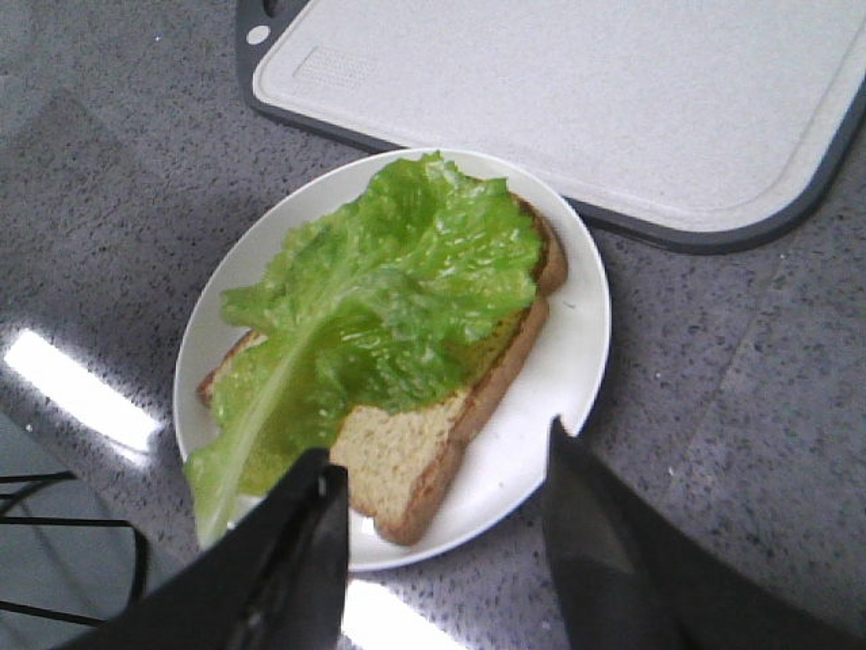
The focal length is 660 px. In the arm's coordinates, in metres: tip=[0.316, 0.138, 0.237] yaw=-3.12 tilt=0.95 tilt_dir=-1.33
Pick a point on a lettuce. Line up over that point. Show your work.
Lettuce: pixel (376, 294)
Going straight down, the gripper lands at: (561, 602)
Error right in the image ≈ -0.043 m
Error up in the image ≈ 0.093 m
Image right, in the arm's axes = (cos(yaw), sin(yaw)) = (cos(-3.12), sin(-3.12)) = (-1.000, -0.022)
Image up, in the arm's axes = (-sin(yaw), cos(yaw)) = (0.022, -1.000)
Move = error right × image right + error up × image up = -0.043 × (-1.000, -0.022) + 0.093 × (0.022, -1.000) = (0.045, -0.092) m
Goal = tip + move = (0.316, 0.138) + (0.045, -0.092) = (0.361, 0.046) m
Distance to move = √(0.045² + (-0.092)²) = 0.102 m
Lined up already (within 0.02 m)? 0.102 ≥ 0.02, so no
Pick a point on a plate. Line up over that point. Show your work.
Plate: pixel (558, 382)
Going straight down, the gripper lands at: (561, 602)
Error right in the image ≈ 0.010 m
Error up in the image ≈ 0.072 m
Image right, in the arm's axes = (cos(yaw), sin(yaw)) = (cos(-3.12), sin(-3.12)) = (-1.000, -0.022)
Image up, in the arm's axes = (-sin(yaw), cos(yaw)) = (0.022, -1.000)
Move = error right × image right + error up × image up = 0.010 × (-1.000, -0.022) + 0.072 × (0.022, -1.000) = (-0.008, -0.072) m
Goal = tip + move = (0.316, 0.138) + (-0.008, -0.072) = (0.308, 0.066) m
Distance to move = √((-0.008)² + (-0.072)²) = 0.072 m
Lined up already (within 0.02 m)? 0.072 ≥ 0.02, so no
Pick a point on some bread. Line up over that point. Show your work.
Bread: pixel (401, 459)
Going straight down, the gripper lands at: (561, 602)
Error right in the image ≈ -0.047 m
Error up in the image ≈ 0.045 m
Image right, in the arm's axes = (cos(yaw), sin(yaw)) = (cos(-3.12), sin(-3.12)) = (-1.000, -0.022)
Image up, in the arm's axes = (-sin(yaw), cos(yaw)) = (0.022, -1.000)
Move = error right × image right + error up × image up = -0.047 × (-1.000, -0.022) + 0.045 × (0.022, -1.000) = (0.048, -0.044) m
Goal = tip + move = (0.316, 0.138) + (0.048, -0.044) = (0.364, 0.094) m
Distance to move = √(0.048² + (-0.044)²) = 0.065 m
Lined up already (within 0.02 m)? 0.065 ≥ 0.02, so no
